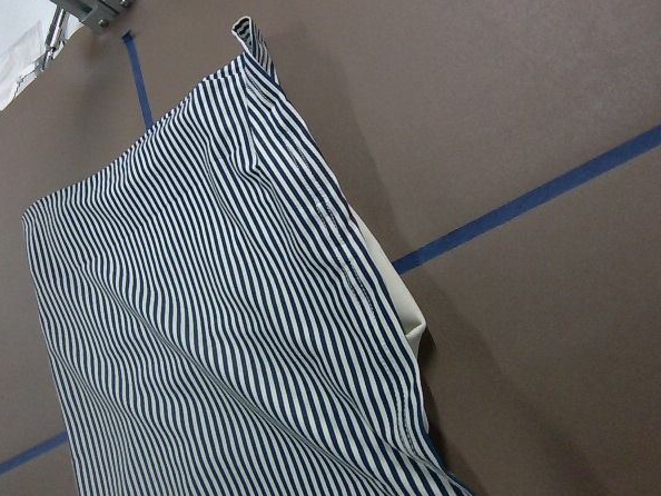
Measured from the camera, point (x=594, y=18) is 29.9 centimetres away.
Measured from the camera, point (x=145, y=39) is 50.3 centimetres away.
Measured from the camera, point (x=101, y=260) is 46.4 centimetres away.
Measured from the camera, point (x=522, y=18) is 32.1 centimetres away.
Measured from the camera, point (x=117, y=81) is 51.3 centimetres away.
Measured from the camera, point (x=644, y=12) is 28.7 centimetres away.
